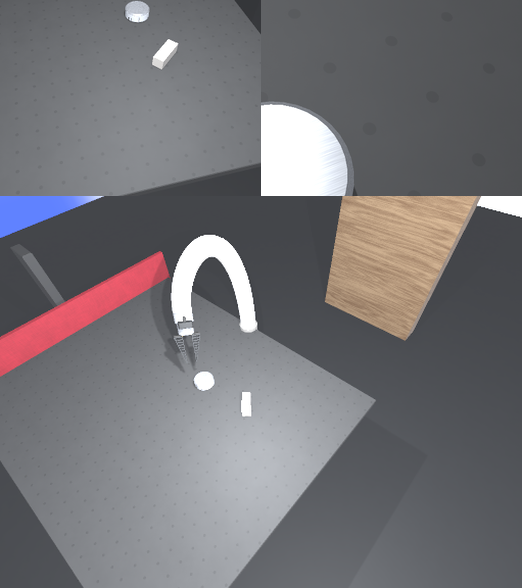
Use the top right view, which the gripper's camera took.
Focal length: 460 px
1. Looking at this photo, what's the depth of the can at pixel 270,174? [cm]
22.7
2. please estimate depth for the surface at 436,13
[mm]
348
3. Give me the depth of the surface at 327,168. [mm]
235
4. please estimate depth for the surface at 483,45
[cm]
34.2
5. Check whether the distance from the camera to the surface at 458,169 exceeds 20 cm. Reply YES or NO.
YES
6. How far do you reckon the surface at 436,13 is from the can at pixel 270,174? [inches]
7.2
